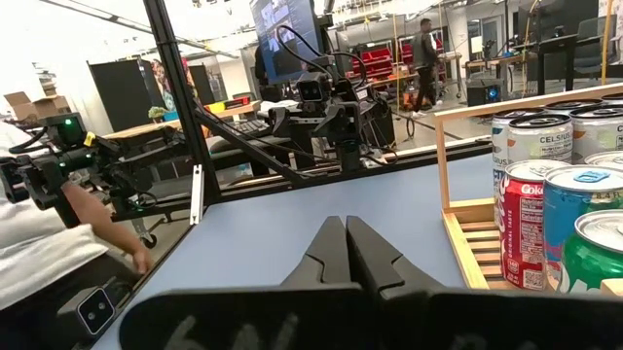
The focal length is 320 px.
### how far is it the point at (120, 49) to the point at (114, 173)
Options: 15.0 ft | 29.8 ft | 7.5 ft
15.0 ft

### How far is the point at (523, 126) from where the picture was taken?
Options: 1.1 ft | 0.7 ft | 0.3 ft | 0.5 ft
1.1 ft

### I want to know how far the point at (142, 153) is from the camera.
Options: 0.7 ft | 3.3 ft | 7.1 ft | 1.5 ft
3.3 ft

